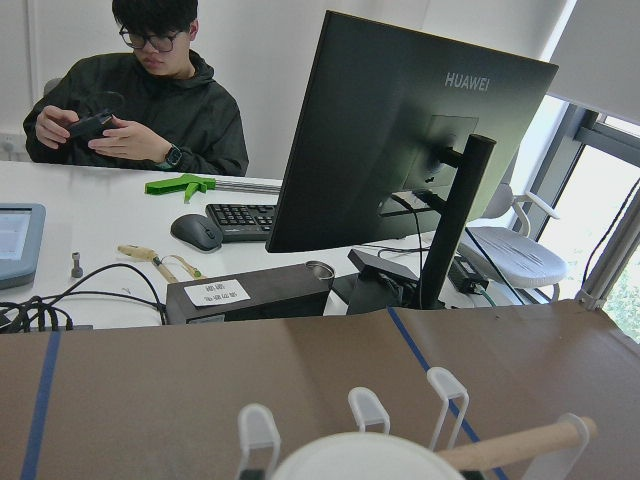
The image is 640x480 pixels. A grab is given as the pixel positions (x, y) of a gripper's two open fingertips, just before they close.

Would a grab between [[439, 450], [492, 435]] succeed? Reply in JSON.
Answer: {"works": false, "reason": "slips"}

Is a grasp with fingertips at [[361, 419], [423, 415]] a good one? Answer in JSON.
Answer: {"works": false, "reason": "finger_hits_object"}

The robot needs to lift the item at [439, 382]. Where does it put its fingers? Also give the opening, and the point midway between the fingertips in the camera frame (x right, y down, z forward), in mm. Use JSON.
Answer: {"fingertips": [[424, 383], [463, 436]], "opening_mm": 46, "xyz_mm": [85, 120, 325]}

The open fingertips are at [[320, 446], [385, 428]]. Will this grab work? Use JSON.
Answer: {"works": true}

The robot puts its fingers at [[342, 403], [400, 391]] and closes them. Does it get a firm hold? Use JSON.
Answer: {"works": false, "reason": "finger_hits_object"}

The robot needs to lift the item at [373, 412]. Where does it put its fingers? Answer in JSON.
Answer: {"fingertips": [[321, 420], [394, 455]]}

